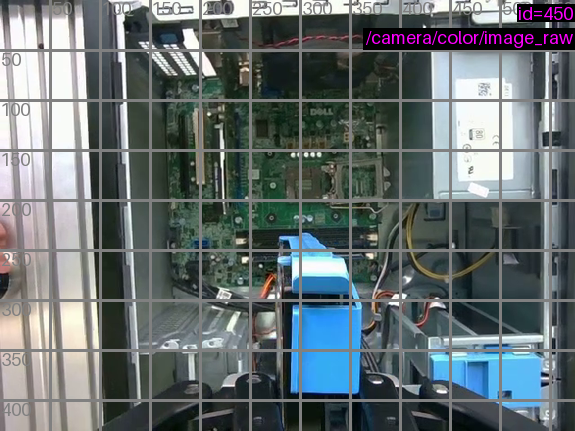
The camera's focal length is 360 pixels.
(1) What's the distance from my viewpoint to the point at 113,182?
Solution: 260 mm
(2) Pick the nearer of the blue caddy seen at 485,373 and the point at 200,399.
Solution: the point at 200,399
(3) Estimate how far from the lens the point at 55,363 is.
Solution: 445 mm
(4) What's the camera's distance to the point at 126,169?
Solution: 263 mm
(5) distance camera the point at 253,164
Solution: 416 mm
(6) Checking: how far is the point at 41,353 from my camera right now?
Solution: 445 mm
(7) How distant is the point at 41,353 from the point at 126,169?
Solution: 334 mm
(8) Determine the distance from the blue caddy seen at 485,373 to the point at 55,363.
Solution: 481 mm
